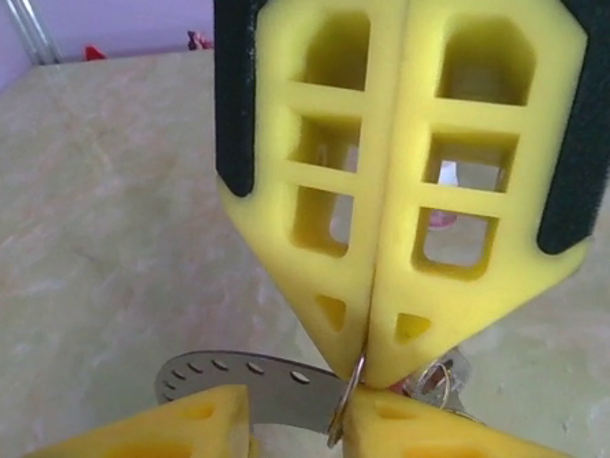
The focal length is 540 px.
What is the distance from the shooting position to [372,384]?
85mm

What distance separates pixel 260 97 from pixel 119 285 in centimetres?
33.6

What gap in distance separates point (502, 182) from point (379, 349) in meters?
0.03

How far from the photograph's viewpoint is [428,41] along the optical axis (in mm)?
63

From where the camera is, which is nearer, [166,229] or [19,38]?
[166,229]

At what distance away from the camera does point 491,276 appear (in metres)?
0.07

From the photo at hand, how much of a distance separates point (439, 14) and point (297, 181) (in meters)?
0.03

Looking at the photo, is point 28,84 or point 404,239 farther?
point 28,84

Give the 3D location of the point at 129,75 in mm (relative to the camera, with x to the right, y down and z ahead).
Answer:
(-219, -191, 655)

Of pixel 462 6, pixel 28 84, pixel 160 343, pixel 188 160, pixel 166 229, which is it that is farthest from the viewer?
pixel 28 84

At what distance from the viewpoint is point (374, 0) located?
0.06 metres

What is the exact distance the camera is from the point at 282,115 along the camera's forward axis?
2.88 inches

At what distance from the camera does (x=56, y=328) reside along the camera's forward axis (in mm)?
358

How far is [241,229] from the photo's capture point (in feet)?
0.27

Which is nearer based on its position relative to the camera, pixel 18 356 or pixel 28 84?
pixel 18 356

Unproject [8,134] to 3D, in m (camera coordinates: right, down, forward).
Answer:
(-0.338, -0.108, 0.595)

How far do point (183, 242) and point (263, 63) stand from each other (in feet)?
1.12

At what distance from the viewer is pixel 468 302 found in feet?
0.24

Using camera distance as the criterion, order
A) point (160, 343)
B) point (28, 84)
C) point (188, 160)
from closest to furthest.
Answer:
1. point (160, 343)
2. point (188, 160)
3. point (28, 84)

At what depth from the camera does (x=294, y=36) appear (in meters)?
0.07

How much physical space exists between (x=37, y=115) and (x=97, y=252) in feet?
0.99

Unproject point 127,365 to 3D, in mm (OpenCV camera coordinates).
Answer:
(-108, 83, 326)
